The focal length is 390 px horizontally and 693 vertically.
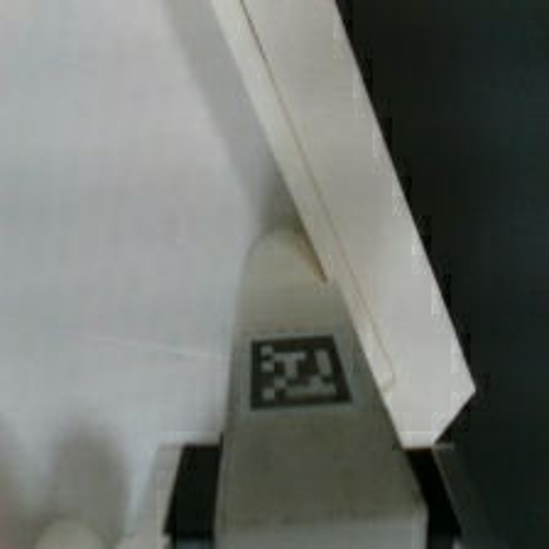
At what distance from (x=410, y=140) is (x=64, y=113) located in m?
0.122

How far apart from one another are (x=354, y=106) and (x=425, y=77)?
1.68 inches

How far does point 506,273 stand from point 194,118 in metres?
0.124

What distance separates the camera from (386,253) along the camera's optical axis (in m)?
0.121

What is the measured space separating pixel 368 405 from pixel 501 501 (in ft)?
0.457

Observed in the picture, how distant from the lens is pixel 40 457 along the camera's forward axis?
0.515 ft

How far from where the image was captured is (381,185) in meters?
0.116

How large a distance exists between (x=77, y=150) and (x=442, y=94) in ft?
0.427

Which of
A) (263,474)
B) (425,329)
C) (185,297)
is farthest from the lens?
(185,297)

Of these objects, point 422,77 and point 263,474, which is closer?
point 263,474

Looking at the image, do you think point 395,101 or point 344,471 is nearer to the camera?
point 344,471

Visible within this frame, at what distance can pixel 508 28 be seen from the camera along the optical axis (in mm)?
137

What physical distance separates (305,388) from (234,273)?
0.251 feet

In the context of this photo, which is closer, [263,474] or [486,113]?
[263,474]

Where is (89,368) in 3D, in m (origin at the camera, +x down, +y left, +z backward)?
(0.022, 0.073, -0.151)

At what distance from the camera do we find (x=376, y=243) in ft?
0.393

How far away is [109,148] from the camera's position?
13.6cm

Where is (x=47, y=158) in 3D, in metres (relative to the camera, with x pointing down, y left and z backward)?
(-0.022, 0.081, -0.136)

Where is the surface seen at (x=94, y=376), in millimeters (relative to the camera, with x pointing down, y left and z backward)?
(23, 72, -152)

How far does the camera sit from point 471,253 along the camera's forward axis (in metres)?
0.152

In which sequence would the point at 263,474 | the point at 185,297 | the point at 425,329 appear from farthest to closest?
the point at 185,297, the point at 425,329, the point at 263,474

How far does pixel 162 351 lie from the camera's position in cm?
15.1

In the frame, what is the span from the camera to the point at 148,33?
0.426 feet
